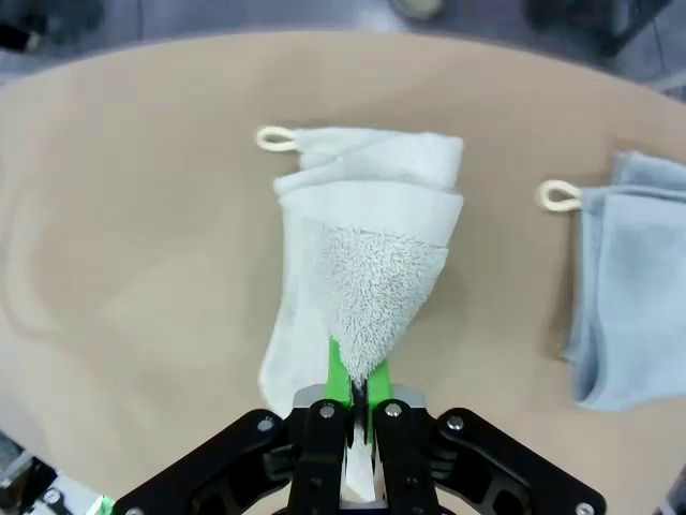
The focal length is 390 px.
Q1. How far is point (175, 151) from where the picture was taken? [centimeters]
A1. 29.1 centimeters

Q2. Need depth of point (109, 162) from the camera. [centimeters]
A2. 30.5 centimeters

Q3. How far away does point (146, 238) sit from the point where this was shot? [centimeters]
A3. 31.5 centimeters

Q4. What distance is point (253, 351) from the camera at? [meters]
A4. 0.322 meters

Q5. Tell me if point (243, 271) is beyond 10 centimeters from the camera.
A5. yes

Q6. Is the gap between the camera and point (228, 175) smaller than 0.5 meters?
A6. yes

